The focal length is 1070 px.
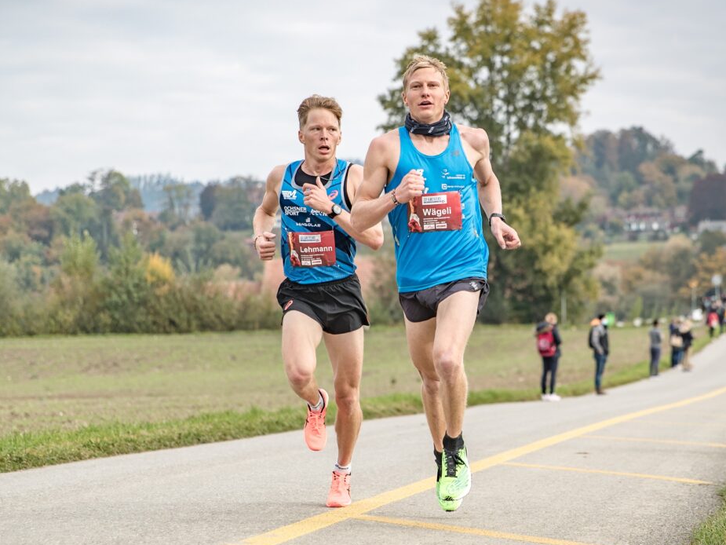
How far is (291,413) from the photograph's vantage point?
547 inches

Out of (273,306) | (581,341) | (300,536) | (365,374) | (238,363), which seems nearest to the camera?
(300,536)

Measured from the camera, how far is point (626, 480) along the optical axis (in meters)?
7.80

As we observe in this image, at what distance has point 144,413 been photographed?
52.8 feet

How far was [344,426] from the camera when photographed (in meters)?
6.69

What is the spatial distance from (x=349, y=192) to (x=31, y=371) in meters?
29.0

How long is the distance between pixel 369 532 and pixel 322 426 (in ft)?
4.63

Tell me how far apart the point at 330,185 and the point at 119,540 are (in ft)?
8.47

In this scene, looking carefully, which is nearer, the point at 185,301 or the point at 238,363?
the point at 238,363

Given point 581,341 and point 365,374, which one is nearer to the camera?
point 365,374

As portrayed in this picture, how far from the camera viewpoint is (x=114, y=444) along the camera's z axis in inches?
375

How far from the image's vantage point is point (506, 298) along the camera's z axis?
56779 mm

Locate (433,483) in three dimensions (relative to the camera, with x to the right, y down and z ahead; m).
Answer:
(0.48, 1.44, 7.34)

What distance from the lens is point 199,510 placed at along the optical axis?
5.99 metres

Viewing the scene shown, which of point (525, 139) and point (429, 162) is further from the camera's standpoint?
point (525, 139)

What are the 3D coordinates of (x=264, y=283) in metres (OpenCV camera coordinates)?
(-6.00, 0.69, 65.19)

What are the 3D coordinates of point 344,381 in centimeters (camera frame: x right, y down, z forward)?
(-11, 67, 659)

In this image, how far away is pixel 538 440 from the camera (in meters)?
10.6

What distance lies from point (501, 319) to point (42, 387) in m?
33.9

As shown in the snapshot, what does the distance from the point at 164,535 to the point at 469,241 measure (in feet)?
7.75

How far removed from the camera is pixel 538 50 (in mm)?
54582

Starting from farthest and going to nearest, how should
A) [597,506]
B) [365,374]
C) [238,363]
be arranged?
[238,363] → [365,374] → [597,506]

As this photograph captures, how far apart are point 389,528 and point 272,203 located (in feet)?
8.01
